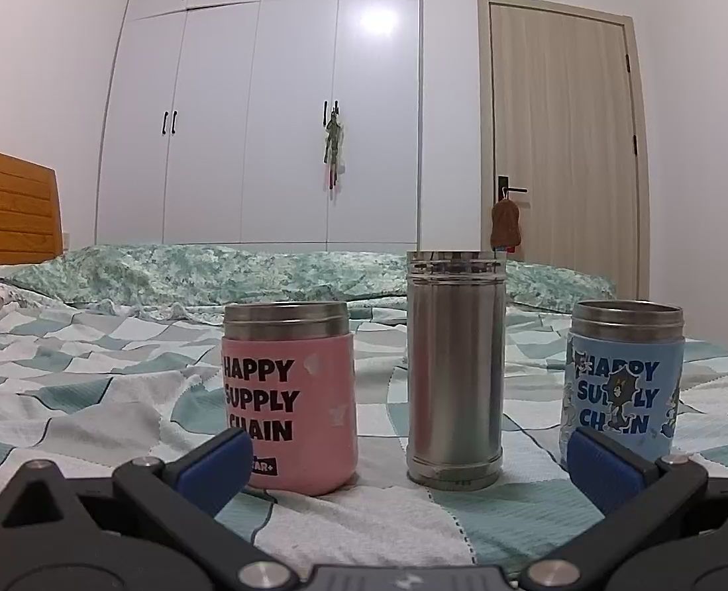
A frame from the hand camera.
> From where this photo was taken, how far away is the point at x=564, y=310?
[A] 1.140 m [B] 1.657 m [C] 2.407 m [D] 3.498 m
A
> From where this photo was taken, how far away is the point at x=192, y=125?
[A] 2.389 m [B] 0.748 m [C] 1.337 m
A
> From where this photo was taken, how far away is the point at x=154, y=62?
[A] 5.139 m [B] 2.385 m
B
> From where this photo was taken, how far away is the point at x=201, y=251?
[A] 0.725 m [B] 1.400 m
B
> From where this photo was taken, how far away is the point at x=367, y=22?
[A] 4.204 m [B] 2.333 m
B
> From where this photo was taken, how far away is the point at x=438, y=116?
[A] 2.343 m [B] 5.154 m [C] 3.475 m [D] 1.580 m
A
